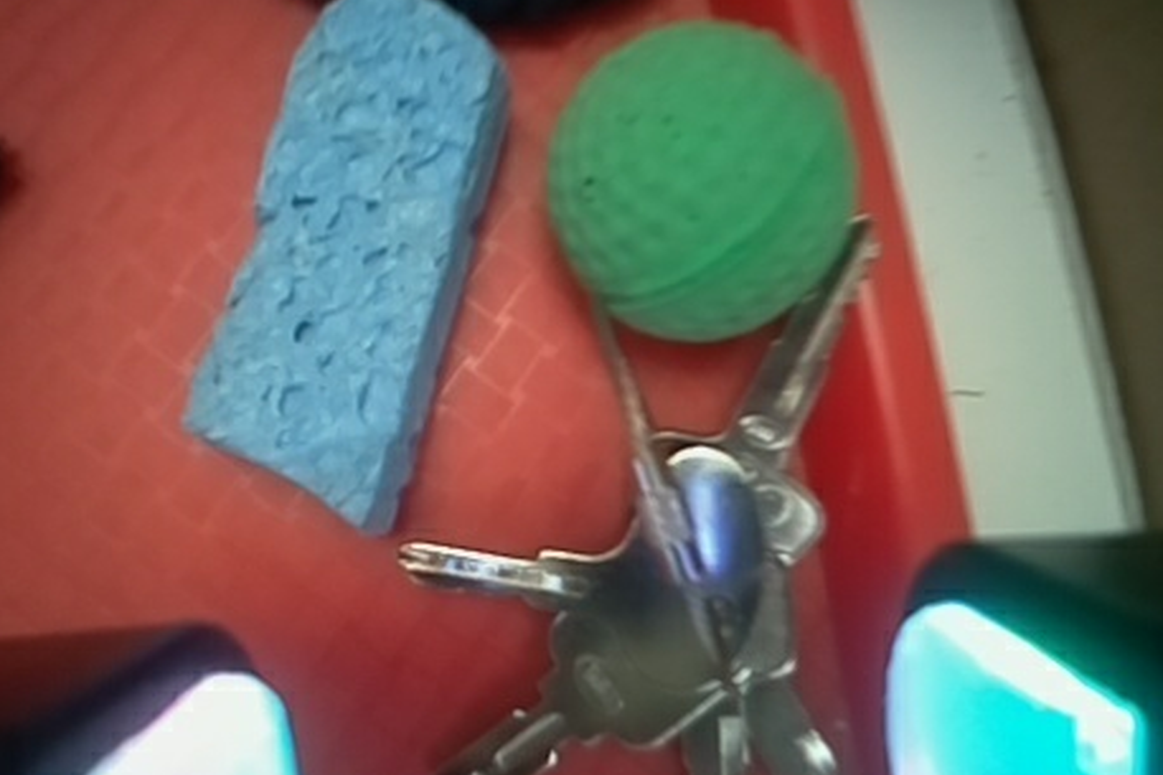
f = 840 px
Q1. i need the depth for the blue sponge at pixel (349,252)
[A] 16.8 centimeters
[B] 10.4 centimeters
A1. B

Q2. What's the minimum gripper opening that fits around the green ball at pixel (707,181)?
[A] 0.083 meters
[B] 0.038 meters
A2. B

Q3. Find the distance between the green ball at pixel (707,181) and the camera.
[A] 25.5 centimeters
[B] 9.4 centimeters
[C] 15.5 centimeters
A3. B

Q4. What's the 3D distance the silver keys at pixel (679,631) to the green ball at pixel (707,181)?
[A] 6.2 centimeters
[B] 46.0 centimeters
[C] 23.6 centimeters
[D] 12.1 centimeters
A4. A

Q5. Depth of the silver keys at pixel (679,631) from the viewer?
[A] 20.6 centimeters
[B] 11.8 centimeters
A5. B

